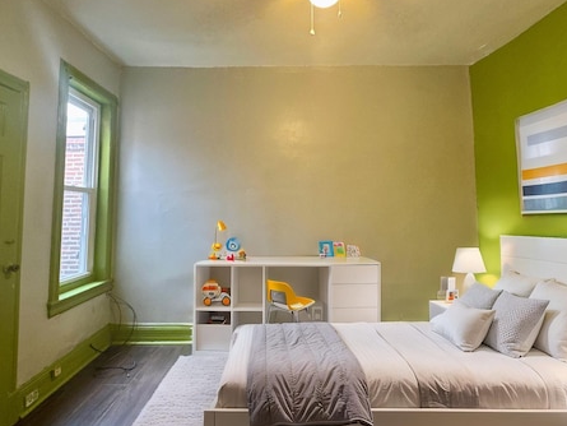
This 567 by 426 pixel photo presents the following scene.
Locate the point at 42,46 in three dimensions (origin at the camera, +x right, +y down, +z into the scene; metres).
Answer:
(-1.66, -1.15, 2.64)

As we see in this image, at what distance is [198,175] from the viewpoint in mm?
3894

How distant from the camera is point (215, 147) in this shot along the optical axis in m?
3.89

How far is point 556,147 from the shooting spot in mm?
2806

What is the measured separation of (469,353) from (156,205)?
2.90 metres

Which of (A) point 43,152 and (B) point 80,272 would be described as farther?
(B) point 80,272

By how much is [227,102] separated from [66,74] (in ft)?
4.76

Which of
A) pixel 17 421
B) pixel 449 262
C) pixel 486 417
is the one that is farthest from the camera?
pixel 449 262

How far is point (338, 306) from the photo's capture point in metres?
3.47

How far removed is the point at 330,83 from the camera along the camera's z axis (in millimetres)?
3902

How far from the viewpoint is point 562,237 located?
109 inches

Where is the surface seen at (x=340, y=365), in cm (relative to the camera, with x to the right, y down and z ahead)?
(29, 78, 211)

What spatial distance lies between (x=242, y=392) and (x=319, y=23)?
2577 mm

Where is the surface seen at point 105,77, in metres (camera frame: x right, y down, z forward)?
(-1.65, -1.26, 3.56)

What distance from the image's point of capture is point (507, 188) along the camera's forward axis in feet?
11.1

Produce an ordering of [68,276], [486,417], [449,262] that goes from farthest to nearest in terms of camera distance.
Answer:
[449,262]
[68,276]
[486,417]

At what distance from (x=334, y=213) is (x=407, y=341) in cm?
159

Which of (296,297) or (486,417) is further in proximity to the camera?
(296,297)

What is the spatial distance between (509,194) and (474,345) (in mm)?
1536

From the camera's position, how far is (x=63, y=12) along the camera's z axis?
279 cm

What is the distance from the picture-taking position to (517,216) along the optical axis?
129 inches

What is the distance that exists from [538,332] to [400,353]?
2.77 feet

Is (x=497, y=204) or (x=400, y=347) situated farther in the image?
(x=497, y=204)
